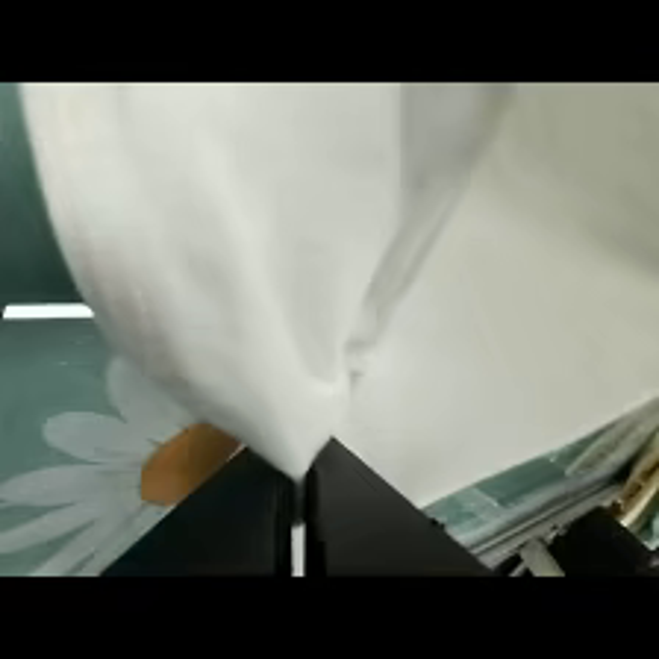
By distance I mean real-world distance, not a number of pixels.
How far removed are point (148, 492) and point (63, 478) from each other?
3.5cm

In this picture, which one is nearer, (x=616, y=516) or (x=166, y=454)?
(x=166, y=454)

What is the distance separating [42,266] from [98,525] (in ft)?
0.331

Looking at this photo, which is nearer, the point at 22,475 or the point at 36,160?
the point at 36,160

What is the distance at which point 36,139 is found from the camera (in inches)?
5.00

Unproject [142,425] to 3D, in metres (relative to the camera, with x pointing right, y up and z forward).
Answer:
(-0.045, -0.023, 0.195)

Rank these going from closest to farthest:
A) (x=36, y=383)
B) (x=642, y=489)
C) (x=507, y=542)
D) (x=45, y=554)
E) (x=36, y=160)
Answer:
(x=36, y=160)
(x=36, y=383)
(x=45, y=554)
(x=507, y=542)
(x=642, y=489)

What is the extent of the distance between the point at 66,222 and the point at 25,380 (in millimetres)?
41

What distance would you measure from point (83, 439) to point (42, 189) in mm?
75

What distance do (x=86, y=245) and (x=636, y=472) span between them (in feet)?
2.446

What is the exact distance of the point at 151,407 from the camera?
19.3 cm

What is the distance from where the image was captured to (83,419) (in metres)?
0.179

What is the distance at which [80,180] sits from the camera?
138mm

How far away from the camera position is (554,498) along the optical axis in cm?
59.2

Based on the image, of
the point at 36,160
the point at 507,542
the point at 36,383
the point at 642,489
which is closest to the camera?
the point at 36,160

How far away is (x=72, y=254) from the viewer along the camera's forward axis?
5.73 inches

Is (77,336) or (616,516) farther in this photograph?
(616,516)

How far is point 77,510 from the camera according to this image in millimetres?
202

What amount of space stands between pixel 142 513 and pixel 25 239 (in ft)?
0.380

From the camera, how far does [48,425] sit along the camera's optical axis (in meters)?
0.173

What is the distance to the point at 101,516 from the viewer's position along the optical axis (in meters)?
0.212

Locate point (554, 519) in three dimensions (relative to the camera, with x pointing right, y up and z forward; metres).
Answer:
(0.227, -0.164, 0.648)

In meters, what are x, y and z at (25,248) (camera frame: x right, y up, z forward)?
(-0.055, 0.018, 0.138)
